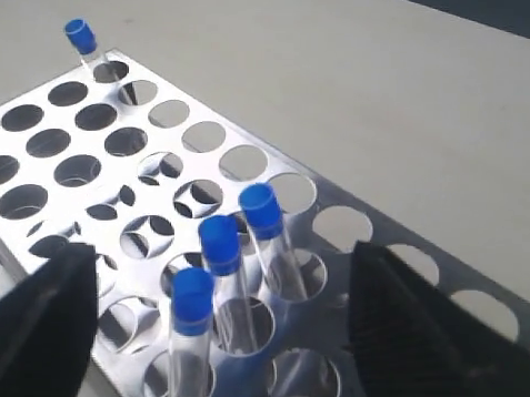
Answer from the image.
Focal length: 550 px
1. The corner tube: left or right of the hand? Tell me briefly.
Hmm, left.
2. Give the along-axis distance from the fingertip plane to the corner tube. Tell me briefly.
The corner tube: 17.0 centimetres.
